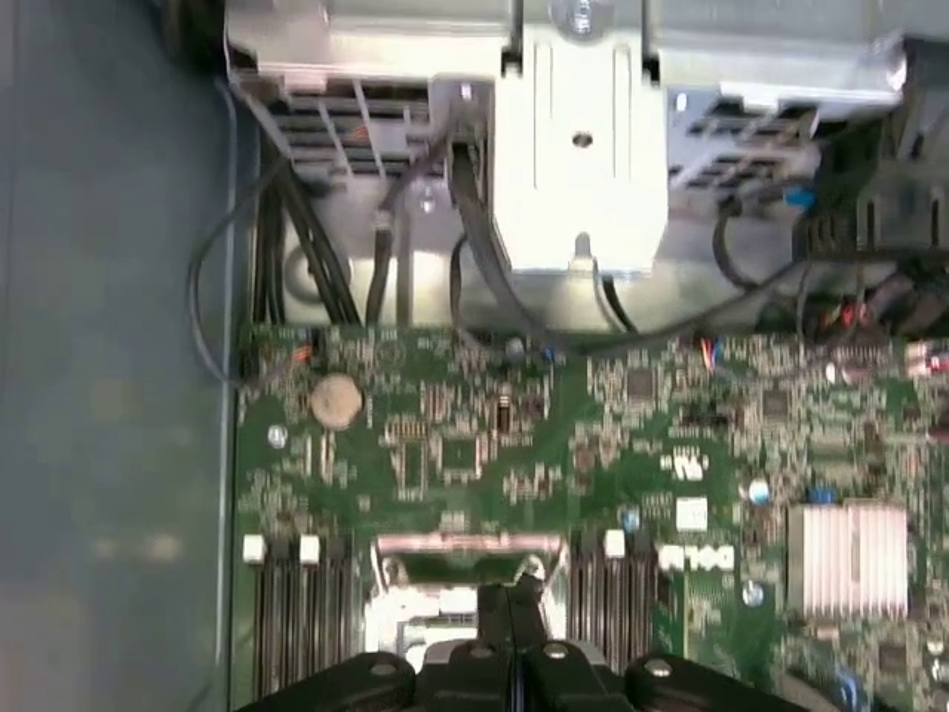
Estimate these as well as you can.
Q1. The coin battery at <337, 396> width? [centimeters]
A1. approximately 2.0 cm

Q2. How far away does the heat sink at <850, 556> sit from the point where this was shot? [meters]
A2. approximately 0.236 m

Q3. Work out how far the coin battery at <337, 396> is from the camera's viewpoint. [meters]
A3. approximately 0.231 m

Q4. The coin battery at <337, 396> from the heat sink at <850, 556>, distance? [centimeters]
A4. approximately 21.6 cm

